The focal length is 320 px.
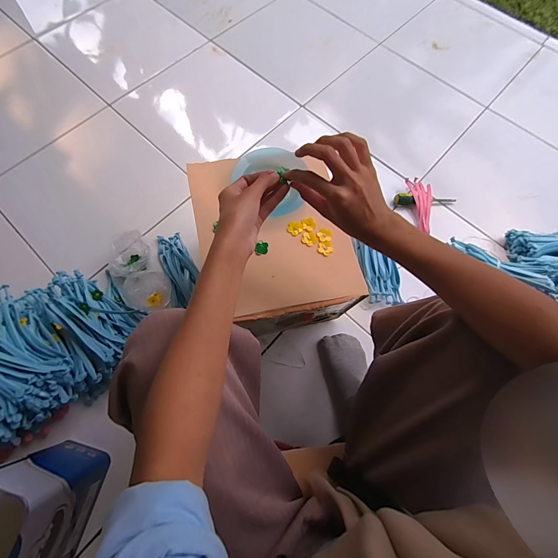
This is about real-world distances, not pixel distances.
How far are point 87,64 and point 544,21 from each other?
6.314 ft

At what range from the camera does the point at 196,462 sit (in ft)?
0.876

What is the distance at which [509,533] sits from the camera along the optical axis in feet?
0.754

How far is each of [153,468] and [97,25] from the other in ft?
4.108

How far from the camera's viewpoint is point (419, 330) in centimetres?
38.3

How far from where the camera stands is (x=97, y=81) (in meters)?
0.845

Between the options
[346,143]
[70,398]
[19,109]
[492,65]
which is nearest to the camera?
[346,143]

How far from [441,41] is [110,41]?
3.459 ft

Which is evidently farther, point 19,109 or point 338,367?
point 19,109

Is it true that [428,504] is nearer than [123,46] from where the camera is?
Yes

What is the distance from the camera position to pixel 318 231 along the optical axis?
507 millimetres

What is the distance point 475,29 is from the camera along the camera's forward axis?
3.280 feet

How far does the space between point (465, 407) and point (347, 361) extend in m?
0.316

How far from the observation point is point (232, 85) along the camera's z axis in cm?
87.7

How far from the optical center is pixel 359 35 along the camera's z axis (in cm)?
97.6

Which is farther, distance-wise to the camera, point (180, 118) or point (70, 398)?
point (180, 118)

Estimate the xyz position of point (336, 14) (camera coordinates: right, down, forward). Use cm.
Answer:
(18.5, -87.5, 98.0)

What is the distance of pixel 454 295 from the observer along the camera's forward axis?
13.05 inches

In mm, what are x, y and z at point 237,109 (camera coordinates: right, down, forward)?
(-126, -510, 894)

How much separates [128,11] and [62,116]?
465mm

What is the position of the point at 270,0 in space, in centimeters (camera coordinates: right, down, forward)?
(-3.2, -95.8, 100.2)

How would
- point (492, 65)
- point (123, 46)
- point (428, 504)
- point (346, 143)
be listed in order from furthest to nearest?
point (492, 65)
point (123, 46)
point (428, 504)
point (346, 143)

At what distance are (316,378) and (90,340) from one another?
44.8 cm
